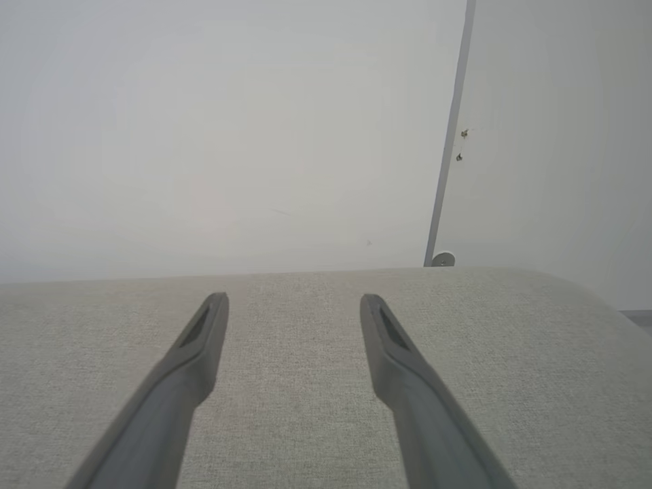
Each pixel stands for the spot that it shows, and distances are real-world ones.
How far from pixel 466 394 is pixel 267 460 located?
0.147 metres

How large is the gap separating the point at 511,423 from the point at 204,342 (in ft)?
0.772

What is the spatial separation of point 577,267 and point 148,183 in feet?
2.704

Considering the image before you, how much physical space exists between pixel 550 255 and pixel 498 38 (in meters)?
0.419

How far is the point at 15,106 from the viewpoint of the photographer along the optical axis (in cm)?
42.2

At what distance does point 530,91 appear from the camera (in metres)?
0.545

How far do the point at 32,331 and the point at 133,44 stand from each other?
371 mm

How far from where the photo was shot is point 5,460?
185 millimetres

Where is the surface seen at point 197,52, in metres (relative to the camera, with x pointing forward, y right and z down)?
(0.425, -0.171, -0.256)

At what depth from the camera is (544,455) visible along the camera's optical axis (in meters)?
0.216

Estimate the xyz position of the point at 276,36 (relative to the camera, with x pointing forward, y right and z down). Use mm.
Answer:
(429, -65, -272)

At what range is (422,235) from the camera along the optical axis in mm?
589

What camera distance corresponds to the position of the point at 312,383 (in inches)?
9.89

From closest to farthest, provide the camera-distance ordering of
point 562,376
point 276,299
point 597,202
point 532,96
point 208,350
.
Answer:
point 208,350
point 562,376
point 276,299
point 532,96
point 597,202

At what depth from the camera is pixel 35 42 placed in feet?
1.285

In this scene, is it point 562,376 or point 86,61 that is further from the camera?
point 86,61

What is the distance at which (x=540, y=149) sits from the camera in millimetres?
592

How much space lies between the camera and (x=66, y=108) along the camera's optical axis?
1.421ft

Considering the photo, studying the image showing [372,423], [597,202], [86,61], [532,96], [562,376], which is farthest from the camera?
[597,202]

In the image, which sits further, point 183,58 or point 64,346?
point 183,58

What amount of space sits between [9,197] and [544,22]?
0.863 meters

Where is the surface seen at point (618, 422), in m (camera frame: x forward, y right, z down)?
(0.242, 0.201, 0.123)

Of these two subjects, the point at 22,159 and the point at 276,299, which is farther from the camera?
the point at 22,159
